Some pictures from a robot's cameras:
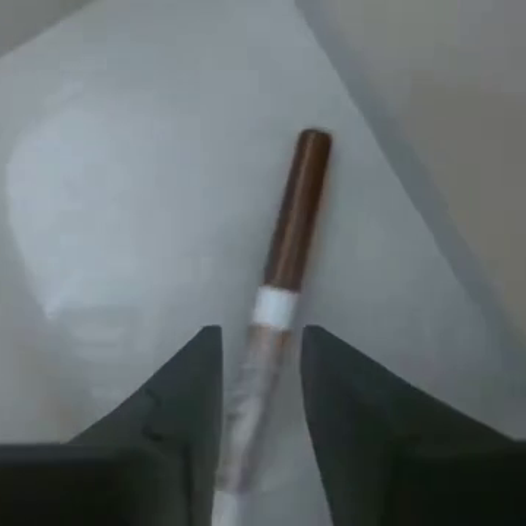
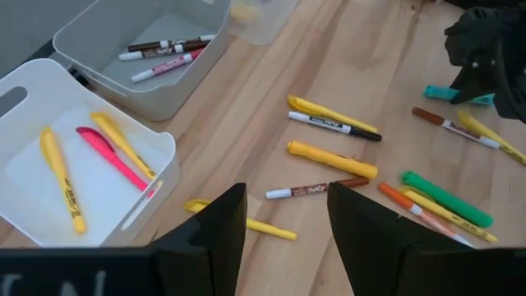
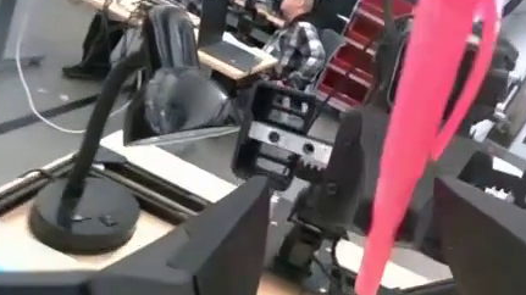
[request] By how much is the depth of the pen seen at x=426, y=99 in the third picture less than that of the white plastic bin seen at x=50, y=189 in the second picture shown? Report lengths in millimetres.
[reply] 215 millimetres.
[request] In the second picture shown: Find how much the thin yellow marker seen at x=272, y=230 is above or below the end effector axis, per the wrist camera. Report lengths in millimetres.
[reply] 139 millimetres down.
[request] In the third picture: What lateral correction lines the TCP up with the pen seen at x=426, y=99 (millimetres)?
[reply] 14 millimetres right.
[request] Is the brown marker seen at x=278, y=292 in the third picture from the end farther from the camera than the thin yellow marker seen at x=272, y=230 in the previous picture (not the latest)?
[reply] No.
